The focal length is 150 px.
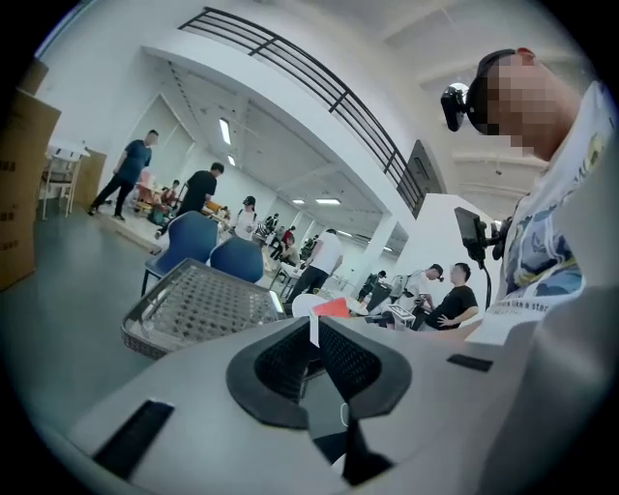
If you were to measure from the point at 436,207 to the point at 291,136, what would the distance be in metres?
3.645

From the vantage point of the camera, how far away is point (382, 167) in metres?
2.532

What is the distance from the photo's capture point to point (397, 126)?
7.774 ft

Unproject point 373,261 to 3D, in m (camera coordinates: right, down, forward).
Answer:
(1.321, 0.318, 2.886)

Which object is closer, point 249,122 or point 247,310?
point 247,310

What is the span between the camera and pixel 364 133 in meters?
2.148

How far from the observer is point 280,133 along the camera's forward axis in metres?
2.328

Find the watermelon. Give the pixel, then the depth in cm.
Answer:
(334,307), 26.2 cm

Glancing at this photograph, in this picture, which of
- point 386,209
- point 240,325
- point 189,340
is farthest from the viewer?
point 386,209

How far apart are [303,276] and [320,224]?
3344 millimetres

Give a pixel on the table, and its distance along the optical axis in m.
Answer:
(203, 304), 0.510 m

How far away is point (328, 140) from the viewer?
70.57 inches

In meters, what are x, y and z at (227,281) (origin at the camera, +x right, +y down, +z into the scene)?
(-0.485, 0.210, 0.780)

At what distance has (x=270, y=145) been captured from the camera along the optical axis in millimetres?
2882

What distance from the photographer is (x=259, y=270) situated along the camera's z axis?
1.189 meters

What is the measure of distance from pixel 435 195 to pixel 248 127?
472.8 cm

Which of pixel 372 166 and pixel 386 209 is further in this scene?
pixel 386 209

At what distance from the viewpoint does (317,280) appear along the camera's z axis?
211.3 centimetres

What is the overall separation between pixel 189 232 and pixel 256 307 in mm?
904
